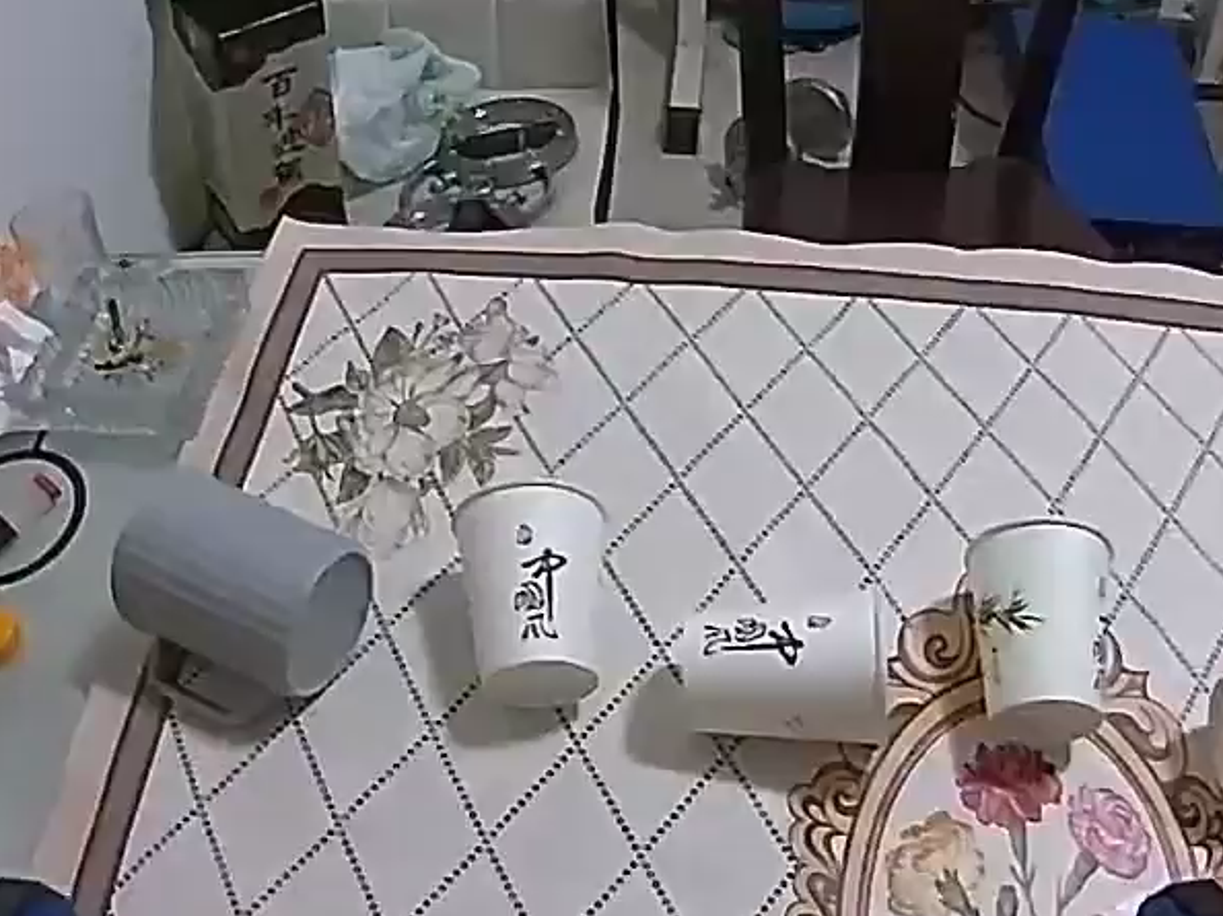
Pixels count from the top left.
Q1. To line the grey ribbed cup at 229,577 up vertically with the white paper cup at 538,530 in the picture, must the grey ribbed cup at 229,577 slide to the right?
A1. Yes.

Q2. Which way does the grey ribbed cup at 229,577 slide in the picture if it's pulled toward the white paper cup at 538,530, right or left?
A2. Right.

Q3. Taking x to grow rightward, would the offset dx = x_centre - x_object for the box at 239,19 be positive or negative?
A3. Positive.

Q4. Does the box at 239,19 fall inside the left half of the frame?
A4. Yes.

